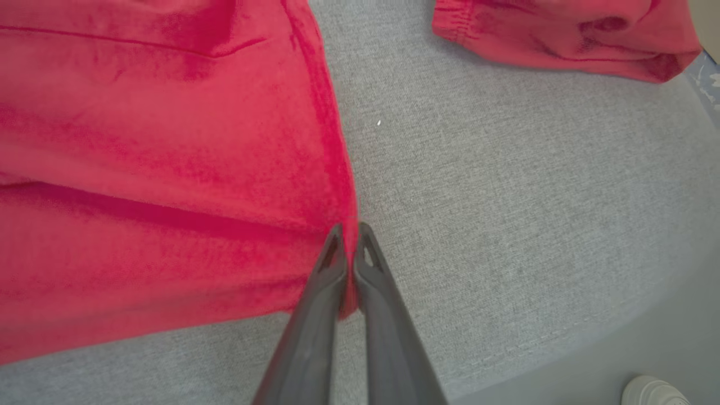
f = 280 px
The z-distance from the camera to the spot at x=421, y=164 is 5 inches.
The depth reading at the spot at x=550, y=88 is 6 inches.
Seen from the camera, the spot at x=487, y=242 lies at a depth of 5 inches.
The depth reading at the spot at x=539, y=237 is 5 inches.
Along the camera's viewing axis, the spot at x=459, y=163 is 5 inches out.
